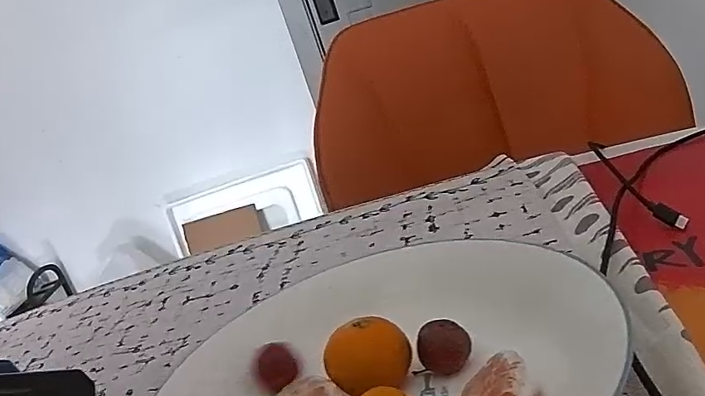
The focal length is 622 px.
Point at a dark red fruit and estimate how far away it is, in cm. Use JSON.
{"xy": [444, 346], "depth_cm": 26.7}
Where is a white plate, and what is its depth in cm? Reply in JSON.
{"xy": [530, 286], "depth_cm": 27.5}
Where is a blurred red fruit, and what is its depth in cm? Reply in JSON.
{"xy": [278, 365], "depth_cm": 28.7}
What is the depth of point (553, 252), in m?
0.27
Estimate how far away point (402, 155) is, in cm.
73.3
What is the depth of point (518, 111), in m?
0.77
